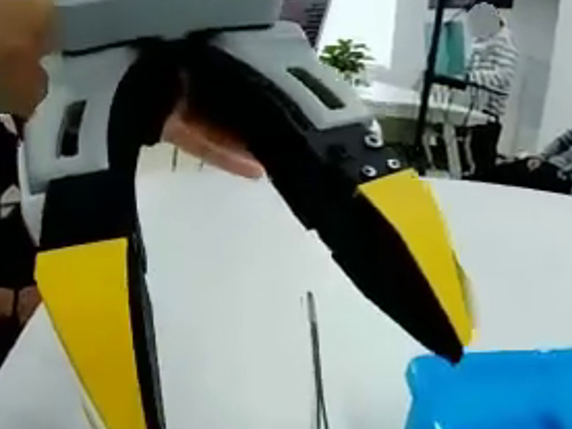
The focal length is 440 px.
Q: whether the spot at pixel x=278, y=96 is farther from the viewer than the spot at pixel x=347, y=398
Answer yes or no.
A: No
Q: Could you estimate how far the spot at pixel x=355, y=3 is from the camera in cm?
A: 397.4 centimetres
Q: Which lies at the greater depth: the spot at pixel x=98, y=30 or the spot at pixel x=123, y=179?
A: The spot at pixel x=98, y=30
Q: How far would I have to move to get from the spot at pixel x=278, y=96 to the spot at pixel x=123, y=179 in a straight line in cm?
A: 5.2 centimetres
